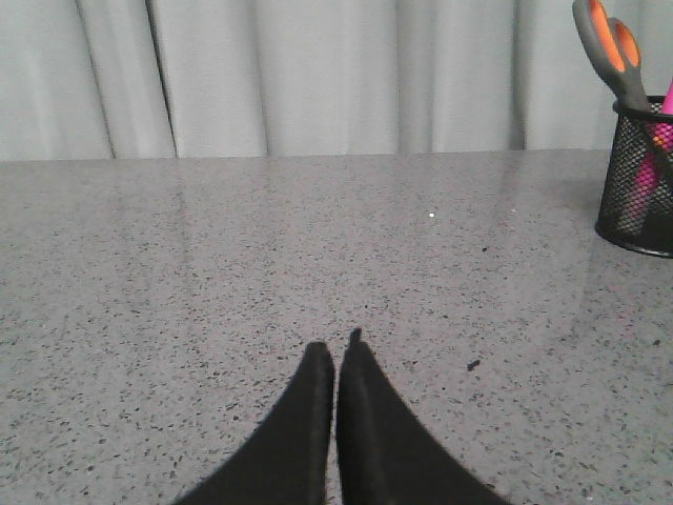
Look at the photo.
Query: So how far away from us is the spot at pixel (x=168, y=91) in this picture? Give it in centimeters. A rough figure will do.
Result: 60 cm
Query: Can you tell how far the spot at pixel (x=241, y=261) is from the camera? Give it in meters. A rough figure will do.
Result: 0.37 m
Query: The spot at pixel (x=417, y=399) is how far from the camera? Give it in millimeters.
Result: 234 mm
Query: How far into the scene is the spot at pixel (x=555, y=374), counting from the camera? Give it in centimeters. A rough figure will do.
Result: 25 cm
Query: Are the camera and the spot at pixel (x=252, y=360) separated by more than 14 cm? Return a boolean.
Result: true
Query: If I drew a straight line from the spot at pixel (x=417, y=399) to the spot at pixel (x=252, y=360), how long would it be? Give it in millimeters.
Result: 85 mm
